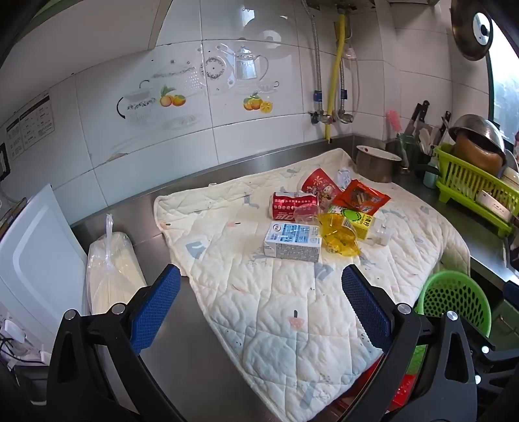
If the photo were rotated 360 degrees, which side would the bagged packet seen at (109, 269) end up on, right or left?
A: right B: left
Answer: B
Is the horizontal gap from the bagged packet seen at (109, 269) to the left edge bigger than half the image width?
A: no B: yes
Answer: A
